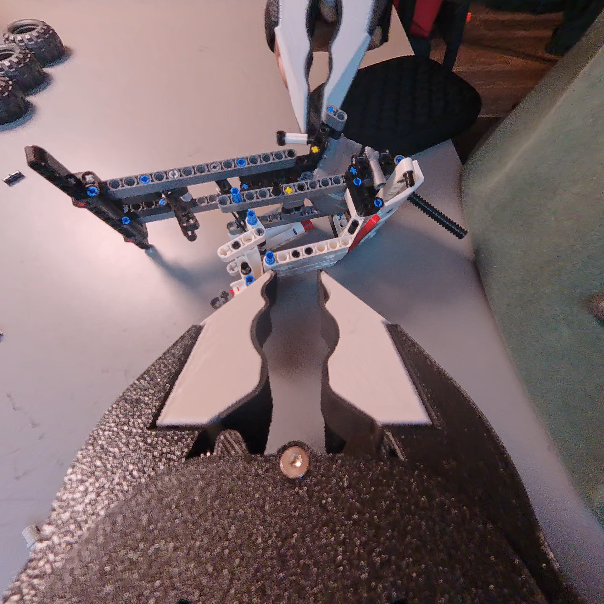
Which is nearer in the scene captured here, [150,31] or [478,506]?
[478,506]

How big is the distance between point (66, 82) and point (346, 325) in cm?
44.7

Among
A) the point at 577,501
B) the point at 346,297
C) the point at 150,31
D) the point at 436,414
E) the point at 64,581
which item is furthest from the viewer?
the point at 150,31

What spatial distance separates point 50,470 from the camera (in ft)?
0.482

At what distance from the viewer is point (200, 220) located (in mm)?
222

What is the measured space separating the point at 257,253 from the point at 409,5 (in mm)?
904

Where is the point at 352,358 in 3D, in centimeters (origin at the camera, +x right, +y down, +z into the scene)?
(1.6, 1.8, 8.2)

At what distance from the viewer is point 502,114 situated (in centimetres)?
143.8

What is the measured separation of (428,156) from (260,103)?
195 mm

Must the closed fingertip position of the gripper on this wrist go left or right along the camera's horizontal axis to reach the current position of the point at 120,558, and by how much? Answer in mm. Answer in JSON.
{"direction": "left", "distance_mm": 29}

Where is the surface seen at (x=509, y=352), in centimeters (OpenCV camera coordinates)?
(14.2, 3.5, 17.3)

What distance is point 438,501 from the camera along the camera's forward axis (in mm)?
47

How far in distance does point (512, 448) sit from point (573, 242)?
0.124m

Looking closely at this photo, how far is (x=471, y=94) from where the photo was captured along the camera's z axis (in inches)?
10.54

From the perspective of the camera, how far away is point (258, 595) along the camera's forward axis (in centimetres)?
3.7

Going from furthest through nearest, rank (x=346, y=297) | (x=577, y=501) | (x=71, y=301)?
(x=71, y=301) → (x=577, y=501) → (x=346, y=297)

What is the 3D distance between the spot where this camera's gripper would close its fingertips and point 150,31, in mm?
458

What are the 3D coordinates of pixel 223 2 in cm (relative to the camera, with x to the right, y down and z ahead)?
(-11.9, -45.7, 38.6)

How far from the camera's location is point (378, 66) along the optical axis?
0.933ft

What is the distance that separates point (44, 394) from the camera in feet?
0.535

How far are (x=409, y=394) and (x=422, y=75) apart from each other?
0.360 m

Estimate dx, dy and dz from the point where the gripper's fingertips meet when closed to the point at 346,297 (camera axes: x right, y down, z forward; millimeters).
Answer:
(20, 12, -40)

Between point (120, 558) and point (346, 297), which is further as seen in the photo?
point (346, 297)

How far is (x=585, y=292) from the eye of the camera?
13.0 centimetres

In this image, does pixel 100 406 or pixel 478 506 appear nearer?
pixel 478 506

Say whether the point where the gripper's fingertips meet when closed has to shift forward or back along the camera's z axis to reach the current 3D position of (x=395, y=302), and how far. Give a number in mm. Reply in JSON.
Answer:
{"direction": "forward", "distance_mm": 40}

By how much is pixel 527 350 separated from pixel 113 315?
28.0cm
